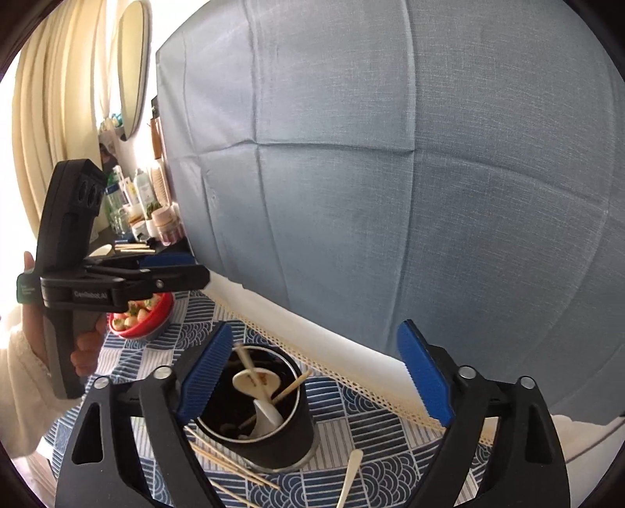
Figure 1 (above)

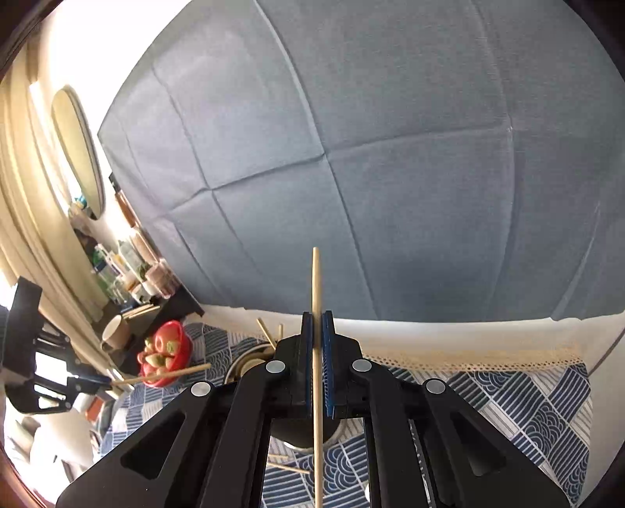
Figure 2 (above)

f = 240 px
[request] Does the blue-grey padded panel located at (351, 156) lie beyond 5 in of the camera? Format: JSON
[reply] {"result": true}
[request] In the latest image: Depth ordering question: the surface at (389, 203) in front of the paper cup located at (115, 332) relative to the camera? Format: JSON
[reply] {"result": true}
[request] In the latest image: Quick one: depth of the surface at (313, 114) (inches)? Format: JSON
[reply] {"result_in": 9.1}
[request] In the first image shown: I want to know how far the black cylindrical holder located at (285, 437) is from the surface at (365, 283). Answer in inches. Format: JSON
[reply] {"result_in": 8.3}
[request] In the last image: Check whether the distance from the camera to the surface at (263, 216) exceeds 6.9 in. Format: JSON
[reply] {"result": true}
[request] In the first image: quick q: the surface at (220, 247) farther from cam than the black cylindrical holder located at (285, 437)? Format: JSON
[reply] {"result": true}
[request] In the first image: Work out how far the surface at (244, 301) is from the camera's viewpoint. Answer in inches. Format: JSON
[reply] {"result_in": 20.1}
